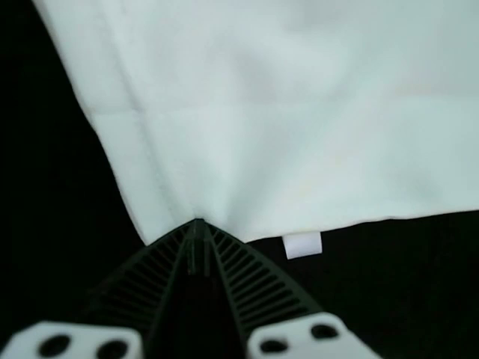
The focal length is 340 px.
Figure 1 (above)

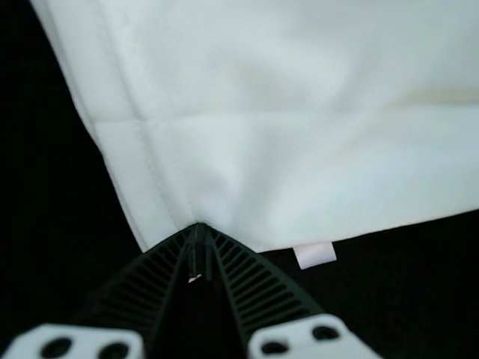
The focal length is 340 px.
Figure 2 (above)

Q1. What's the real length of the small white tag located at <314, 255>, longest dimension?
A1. 0.017 m

